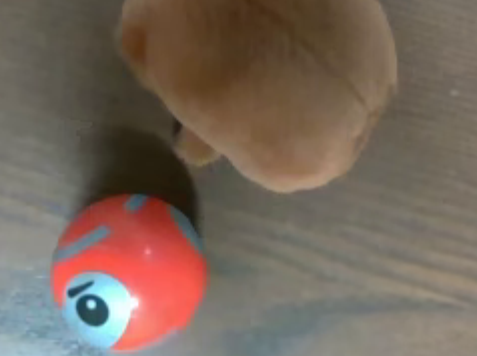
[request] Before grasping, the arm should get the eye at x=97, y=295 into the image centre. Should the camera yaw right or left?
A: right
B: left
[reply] B: left
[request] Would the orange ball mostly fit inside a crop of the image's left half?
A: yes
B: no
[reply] A: yes
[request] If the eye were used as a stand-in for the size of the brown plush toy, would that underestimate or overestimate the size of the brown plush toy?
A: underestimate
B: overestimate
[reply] A: underestimate
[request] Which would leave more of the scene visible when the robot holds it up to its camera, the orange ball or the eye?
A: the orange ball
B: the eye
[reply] B: the eye
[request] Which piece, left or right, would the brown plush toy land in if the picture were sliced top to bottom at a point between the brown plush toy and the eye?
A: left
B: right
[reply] B: right
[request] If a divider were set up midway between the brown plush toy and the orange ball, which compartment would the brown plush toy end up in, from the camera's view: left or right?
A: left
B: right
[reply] B: right
